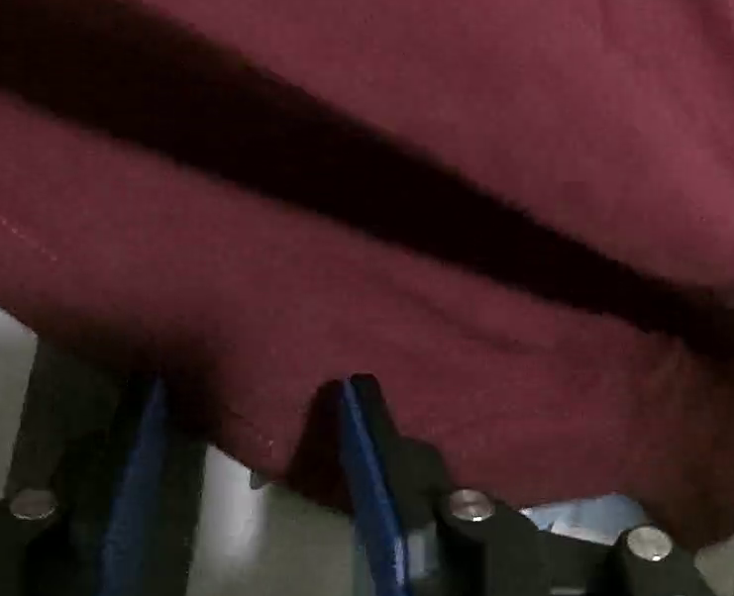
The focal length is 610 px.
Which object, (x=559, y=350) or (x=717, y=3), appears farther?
(x=717, y=3)

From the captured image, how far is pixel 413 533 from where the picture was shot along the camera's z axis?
0.240 ft

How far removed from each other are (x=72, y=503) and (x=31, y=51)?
75mm

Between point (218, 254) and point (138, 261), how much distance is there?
0.047 ft

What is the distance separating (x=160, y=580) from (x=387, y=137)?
9.6 cm

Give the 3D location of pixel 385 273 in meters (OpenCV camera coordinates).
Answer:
(0.004, -0.005, 0.118)

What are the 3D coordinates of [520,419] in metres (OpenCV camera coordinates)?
(0.034, 0.027, 0.130)

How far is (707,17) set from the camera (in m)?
0.194

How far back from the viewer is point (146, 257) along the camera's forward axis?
0.100 m

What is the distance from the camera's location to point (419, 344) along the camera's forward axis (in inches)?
4.78

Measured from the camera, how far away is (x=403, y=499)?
0.079 meters

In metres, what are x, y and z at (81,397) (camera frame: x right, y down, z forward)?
(-0.054, 0.020, 0.107)

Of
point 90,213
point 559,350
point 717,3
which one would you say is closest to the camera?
point 90,213

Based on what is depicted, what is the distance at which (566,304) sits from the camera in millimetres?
139

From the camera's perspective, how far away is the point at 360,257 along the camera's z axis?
116mm

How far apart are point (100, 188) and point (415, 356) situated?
0.068 meters

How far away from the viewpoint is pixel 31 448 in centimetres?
10.3

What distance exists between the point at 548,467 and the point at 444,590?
73 millimetres

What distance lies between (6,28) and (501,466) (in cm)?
13.0

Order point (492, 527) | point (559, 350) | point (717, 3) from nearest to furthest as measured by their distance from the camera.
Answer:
point (492, 527) < point (559, 350) < point (717, 3)

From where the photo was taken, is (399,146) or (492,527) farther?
(399,146)

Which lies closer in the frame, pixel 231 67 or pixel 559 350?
pixel 231 67

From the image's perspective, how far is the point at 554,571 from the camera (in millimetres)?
70
